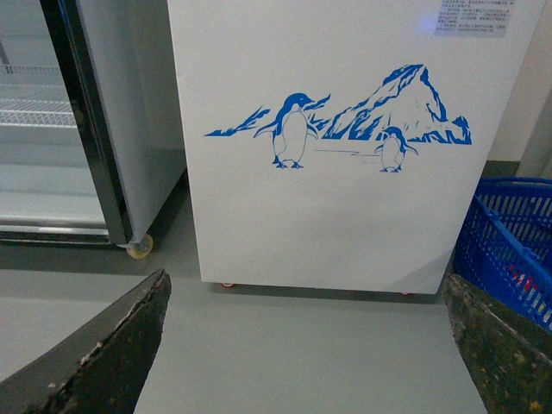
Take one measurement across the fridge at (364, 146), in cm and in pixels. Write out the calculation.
True span ≈ 48.8 cm
Edges: (186, 146), (490, 146)
Span in the image = 490 - 186 = 304 px
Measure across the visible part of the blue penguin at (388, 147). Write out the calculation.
True span ≈ 5.9 cm
Edges: (380, 136), (401, 164)
Span in the image = √((401 - 380)² + (164 - 136)²) = 35 px
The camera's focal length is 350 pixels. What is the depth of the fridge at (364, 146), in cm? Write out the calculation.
Depth = focal length · true span / span in the image = 350 · 48.8 / 304 = 56.2 cm
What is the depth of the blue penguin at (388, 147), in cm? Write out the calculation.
Depth = focal length · true span / span in the image = 350 · 5.9 / 35 = 59.0 cm
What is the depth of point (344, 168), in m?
0.572
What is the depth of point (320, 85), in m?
0.513
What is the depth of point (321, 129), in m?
0.544
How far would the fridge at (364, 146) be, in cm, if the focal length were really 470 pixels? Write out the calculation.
Depth = focal length · true span / span in the image = 470 · 48.8 / 304 = 75.4 cm
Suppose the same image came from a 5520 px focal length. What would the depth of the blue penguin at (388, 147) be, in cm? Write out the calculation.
Depth = focal length · true span / span in the image = 5520 · 5.9 / 35 = 930.5 cm
